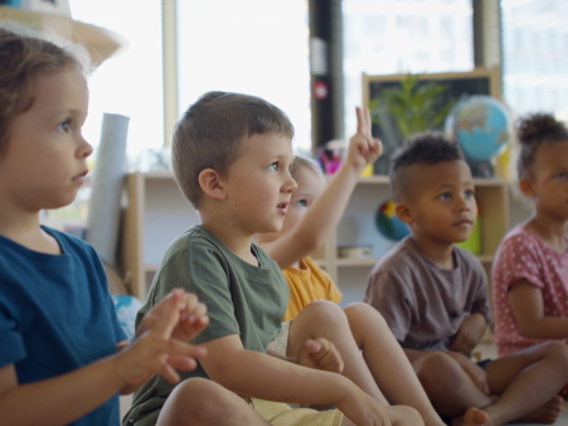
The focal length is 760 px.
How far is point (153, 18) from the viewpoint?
3736 millimetres

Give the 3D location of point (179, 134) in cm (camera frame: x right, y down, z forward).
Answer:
(-16, -12, 115)

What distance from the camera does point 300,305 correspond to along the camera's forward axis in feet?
5.01

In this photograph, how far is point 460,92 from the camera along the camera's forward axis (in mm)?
3435

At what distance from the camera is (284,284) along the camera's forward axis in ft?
3.84

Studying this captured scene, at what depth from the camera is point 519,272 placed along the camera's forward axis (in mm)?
1848

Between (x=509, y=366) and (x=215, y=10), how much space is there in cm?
276

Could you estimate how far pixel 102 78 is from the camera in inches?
137

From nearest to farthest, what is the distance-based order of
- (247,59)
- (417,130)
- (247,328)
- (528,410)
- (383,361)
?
(247,328) < (383,361) < (528,410) < (417,130) < (247,59)

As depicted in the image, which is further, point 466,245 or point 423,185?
point 466,245

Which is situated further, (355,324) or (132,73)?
(132,73)

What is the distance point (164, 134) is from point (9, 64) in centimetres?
289

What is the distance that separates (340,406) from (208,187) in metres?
0.36

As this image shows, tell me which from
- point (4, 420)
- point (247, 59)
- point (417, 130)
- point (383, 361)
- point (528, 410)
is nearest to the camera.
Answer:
point (4, 420)

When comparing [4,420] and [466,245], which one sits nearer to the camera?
[4,420]

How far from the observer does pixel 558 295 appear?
1.92 metres

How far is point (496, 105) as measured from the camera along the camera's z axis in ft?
10.6

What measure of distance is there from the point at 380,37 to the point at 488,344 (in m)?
1.84

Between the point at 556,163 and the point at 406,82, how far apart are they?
4.48 ft

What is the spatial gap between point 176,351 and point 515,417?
3.36 ft

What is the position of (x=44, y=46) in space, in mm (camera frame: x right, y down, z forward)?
(-264, -184, 835)

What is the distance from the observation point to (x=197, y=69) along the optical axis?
379 centimetres

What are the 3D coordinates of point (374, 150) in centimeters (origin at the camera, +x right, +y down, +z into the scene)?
(18, -12, 149)
